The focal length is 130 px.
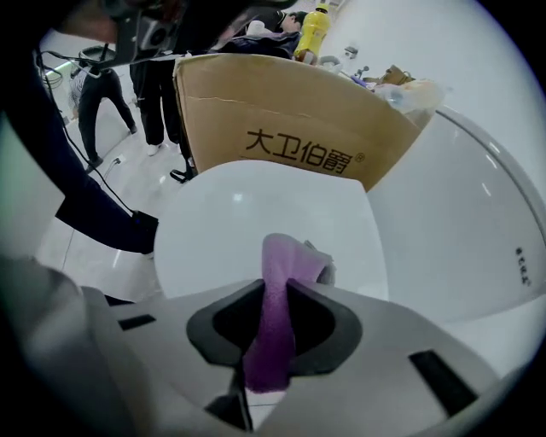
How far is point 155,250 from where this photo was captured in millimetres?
162

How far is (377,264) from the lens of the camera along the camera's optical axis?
196 millimetres

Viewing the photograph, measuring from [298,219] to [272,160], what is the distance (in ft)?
0.846

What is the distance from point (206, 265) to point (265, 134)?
0.366 meters

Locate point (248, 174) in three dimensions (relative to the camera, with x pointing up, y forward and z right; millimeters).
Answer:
(99, 280, -59)

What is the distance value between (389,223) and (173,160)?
1275mm

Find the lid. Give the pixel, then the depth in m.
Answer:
(257, 231), 0.228 m

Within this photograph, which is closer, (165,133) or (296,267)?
(296,267)

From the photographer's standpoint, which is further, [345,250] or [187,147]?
[187,147]

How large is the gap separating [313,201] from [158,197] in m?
0.896

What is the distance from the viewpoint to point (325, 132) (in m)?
0.313

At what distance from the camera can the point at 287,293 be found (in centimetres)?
9.9

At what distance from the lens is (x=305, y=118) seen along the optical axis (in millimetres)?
289

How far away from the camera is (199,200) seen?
22.6 centimetres

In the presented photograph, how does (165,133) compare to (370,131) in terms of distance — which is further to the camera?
(165,133)

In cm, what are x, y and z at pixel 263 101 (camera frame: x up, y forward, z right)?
(30.0, 26.4, -2.9)

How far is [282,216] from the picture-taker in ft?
0.825

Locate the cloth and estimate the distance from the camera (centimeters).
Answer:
[281,300], 9.7 centimeters

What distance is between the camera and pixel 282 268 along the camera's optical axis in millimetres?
110
